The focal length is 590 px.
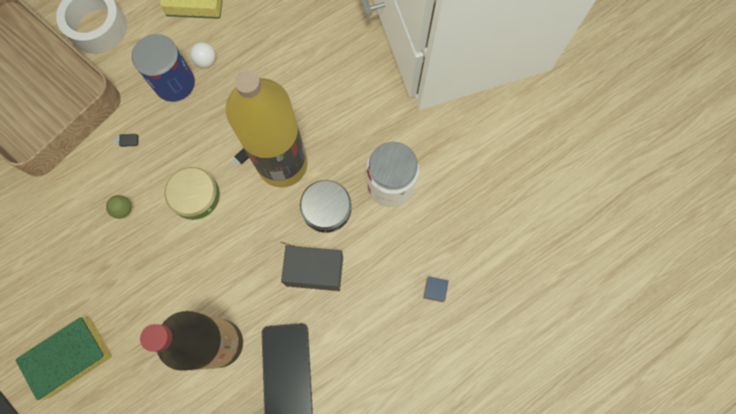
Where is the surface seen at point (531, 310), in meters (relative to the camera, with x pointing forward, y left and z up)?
(0.952, -0.265, -0.168)

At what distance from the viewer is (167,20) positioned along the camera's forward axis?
1079 mm

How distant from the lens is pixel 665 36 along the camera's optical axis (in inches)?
42.30

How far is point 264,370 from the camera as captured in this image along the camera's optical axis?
36.19 inches

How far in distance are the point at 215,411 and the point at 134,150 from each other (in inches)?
18.08

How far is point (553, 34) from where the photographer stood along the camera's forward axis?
91.4cm

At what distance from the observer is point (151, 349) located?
2.108 ft

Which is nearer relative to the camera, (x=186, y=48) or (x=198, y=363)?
(x=198, y=363)

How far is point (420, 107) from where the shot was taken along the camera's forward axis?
1.027 m

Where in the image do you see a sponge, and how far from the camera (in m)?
(63, 358), 0.896 m

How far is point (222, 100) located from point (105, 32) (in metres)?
0.229

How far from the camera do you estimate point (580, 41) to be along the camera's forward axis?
107.1cm

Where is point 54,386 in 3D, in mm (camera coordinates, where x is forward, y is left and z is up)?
(886, 473, -271)

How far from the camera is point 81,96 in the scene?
3.407ft

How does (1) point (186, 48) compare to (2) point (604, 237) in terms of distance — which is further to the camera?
(1) point (186, 48)

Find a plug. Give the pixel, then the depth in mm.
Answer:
(126, 140), 1012 mm

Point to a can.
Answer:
[192,193]

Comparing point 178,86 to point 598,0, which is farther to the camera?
point 598,0

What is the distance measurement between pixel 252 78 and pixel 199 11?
432mm

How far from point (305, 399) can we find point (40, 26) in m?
0.819
